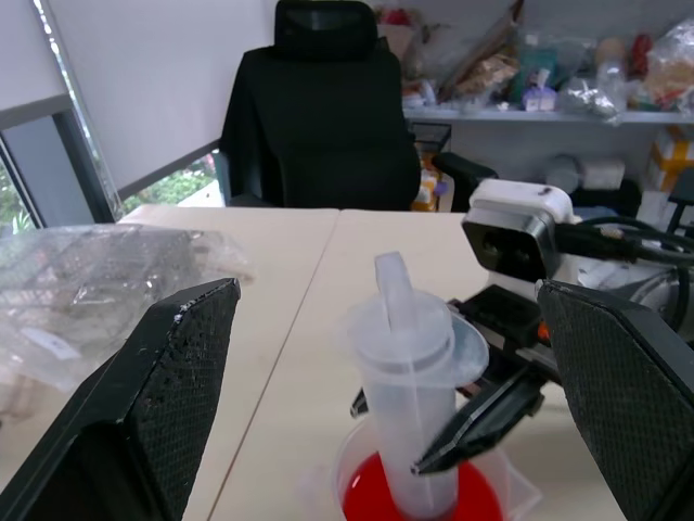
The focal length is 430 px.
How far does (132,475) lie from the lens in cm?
6.0

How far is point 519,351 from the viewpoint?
0.659ft

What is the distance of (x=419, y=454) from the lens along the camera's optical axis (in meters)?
0.189

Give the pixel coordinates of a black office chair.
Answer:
[326, 109]

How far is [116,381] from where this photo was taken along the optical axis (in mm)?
61

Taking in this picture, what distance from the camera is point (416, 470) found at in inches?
7.27

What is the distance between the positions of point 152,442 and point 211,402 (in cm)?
2.1

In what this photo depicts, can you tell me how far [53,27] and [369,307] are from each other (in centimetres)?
97.1

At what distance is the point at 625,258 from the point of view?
19.3 cm

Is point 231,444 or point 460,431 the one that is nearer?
point 460,431

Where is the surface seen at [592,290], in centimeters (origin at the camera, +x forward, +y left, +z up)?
(8.6, -4.9, -0.6)

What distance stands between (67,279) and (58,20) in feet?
2.343

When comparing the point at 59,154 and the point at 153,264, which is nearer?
the point at 153,264

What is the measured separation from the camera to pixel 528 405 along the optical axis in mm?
198

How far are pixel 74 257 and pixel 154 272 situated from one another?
0.079m

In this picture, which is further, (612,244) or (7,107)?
(7,107)

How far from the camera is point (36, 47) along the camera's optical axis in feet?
2.550

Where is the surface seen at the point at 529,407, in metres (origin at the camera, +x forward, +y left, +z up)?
(0.200, -0.086, -0.068)
